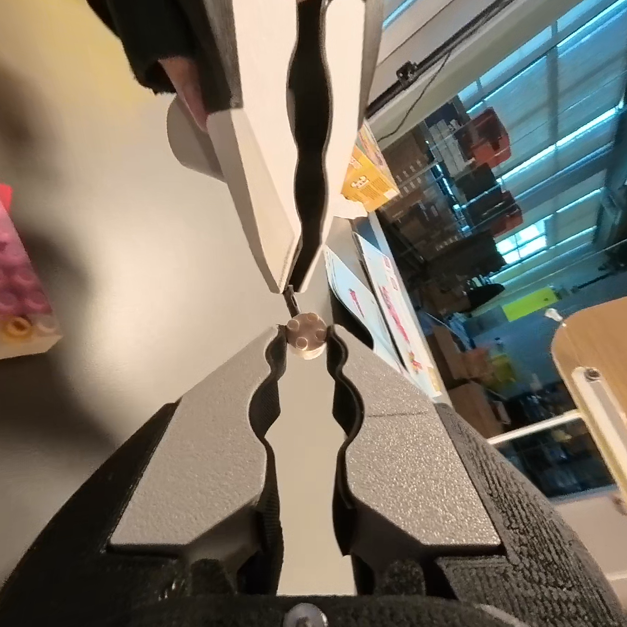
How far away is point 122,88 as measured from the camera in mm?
243

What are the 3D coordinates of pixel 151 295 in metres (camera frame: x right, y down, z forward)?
(-0.076, -0.006, 0.179)

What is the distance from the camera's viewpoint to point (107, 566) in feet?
0.182

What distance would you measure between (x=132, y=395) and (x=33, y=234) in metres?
0.069

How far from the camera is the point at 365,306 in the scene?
0.436 meters

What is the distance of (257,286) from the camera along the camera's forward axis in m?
0.263

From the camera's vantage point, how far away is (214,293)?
0.220 m

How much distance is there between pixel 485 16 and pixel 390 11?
286.9cm

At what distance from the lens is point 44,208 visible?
6.11 inches

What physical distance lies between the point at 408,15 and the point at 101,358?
12.651 ft

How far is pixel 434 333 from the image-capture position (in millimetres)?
3077

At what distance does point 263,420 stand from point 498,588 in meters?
0.064

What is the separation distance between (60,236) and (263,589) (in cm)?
16.5

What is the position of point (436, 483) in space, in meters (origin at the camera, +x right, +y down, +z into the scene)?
(0.024, 0.034, 0.071)

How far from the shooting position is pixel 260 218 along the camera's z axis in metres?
0.134

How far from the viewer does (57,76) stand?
0.200 metres

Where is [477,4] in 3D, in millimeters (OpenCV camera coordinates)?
(1161, -2158, 3086)
